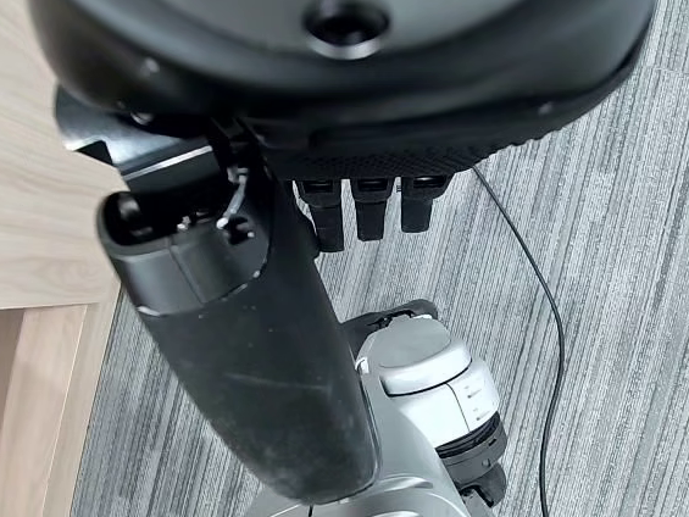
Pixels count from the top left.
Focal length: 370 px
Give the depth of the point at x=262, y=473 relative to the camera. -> The point at x=262, y=473 sits about 10.6 centimetres away.
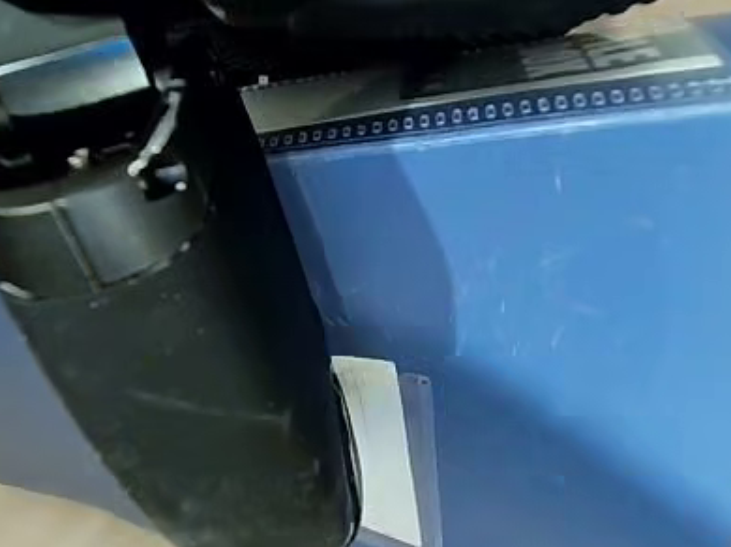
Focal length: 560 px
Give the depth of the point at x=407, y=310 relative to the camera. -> The point at x=407, y=310 sits about 8.6 centimetres away.
